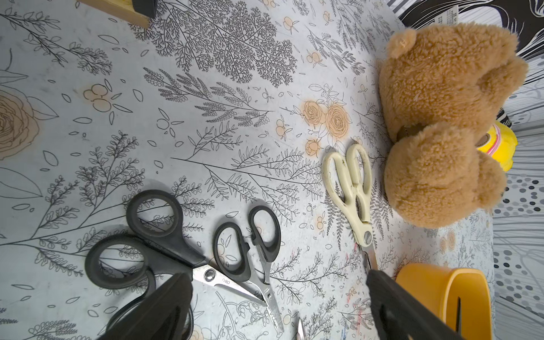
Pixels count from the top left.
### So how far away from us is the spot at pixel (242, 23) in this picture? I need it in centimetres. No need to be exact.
19

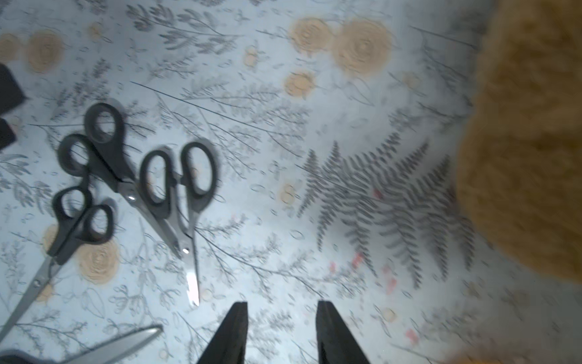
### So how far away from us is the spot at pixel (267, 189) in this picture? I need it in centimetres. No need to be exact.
17

